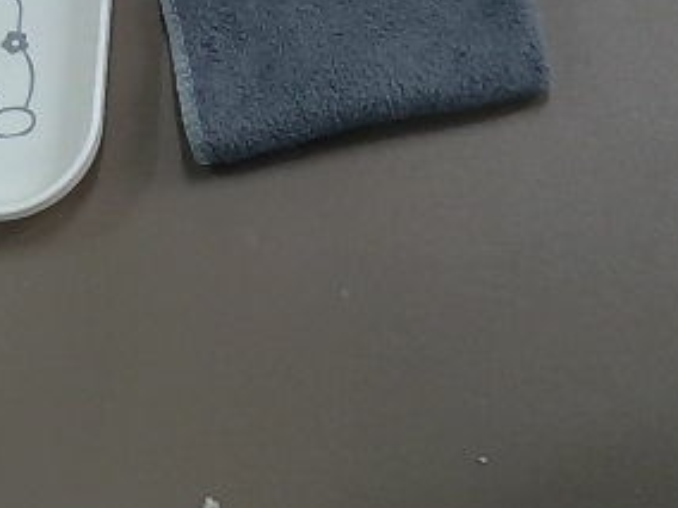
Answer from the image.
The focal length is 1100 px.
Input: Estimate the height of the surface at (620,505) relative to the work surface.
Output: 0 millimeters
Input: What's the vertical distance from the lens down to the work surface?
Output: 333 millimeters
